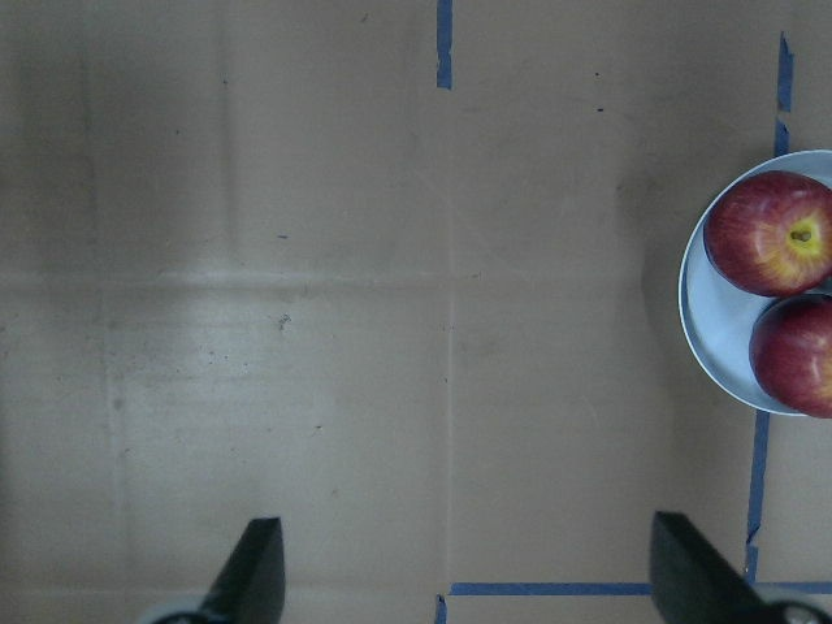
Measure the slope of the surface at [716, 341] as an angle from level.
8 deg
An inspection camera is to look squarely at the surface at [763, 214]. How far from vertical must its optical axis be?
23 deg
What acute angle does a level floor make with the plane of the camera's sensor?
7 deg
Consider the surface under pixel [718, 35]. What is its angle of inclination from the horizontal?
0 deg
